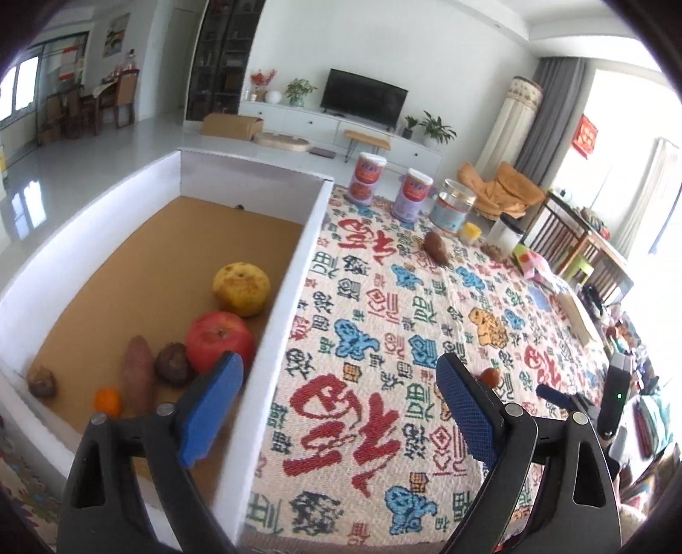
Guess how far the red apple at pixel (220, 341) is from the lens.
20.7 centimeters
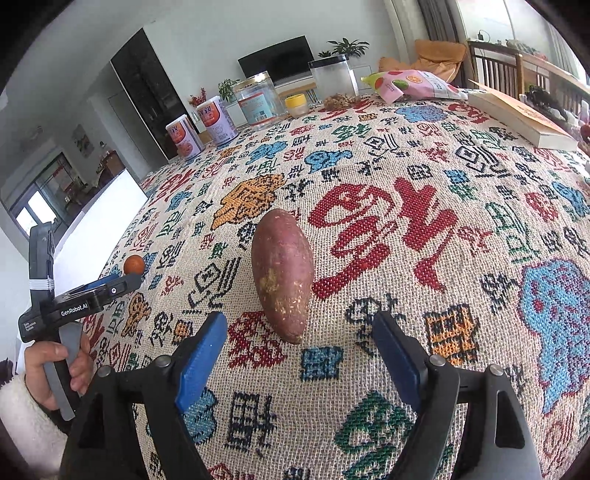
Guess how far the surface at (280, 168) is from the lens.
28.4 centimeters
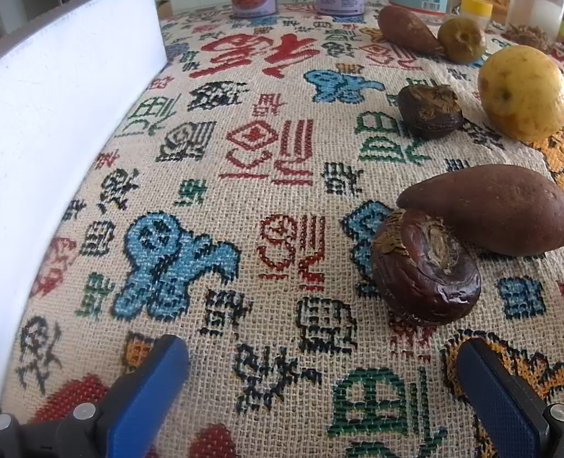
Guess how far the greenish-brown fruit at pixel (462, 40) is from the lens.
24.2 centimeters
